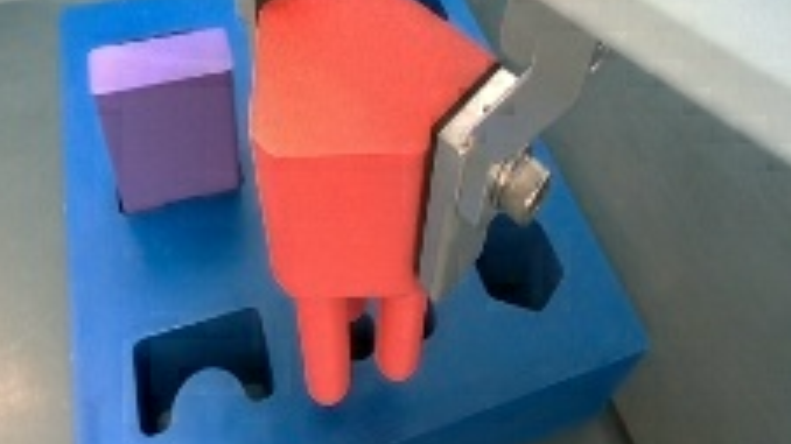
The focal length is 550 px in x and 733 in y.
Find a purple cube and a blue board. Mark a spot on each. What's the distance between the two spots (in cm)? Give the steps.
Purple cube: pixel (166, 103), depth ≈ 21.0 cm
Blue board: pixel (537, 340), depth ≈ 22.7 cm
Difference in the image plane ≈ 16.5 cm
Depth difference = 22.7 − 21.0 = 1.7 cm
Straight-line distance = √(difference in the image plane² + depth difference²) = √(16.5² + 1.7²) = 16.6 cm
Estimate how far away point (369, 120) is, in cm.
11.4
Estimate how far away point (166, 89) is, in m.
0.207
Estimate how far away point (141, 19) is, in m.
0.300
